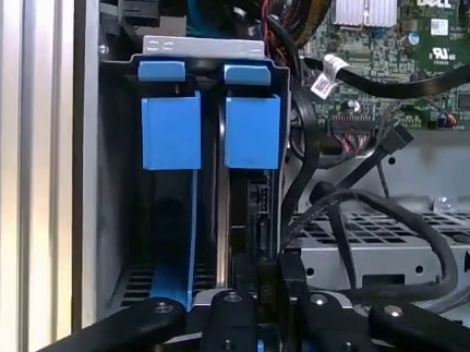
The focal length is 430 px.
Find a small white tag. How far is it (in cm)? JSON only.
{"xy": [326, 82], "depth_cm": 21.6}
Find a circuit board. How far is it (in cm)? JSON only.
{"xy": [453, 36], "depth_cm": 30.8}
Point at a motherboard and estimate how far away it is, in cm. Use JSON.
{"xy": [460, 13], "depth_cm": 30.7}
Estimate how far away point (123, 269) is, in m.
0.241
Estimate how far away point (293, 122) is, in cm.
29.8
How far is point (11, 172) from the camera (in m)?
0.295
